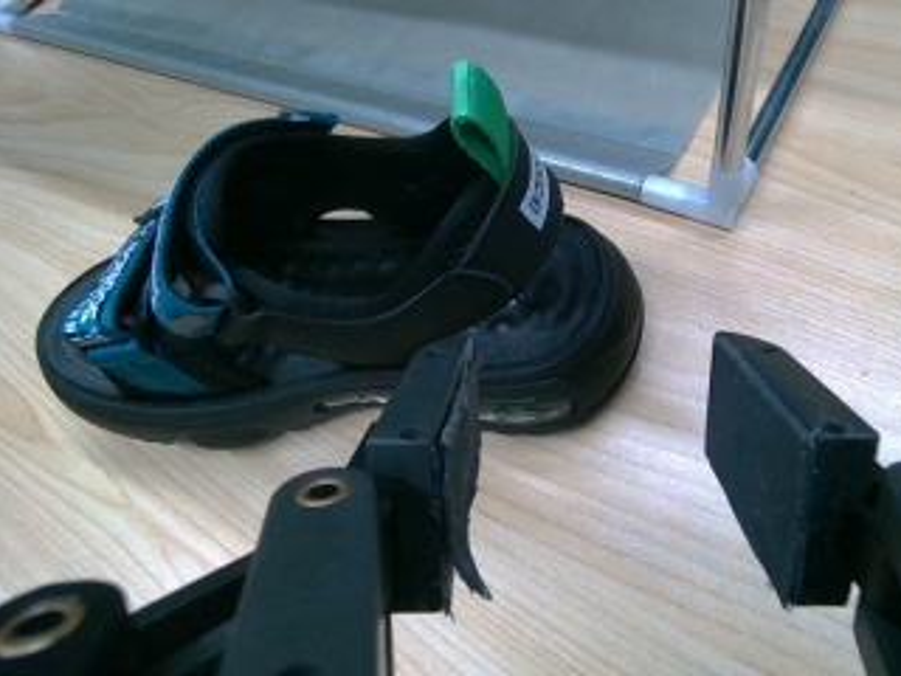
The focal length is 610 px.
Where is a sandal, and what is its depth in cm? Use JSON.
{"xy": [328, 249], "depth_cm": 21.3}
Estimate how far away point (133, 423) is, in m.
0.188
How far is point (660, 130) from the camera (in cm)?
25.1
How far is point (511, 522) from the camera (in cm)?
17.8
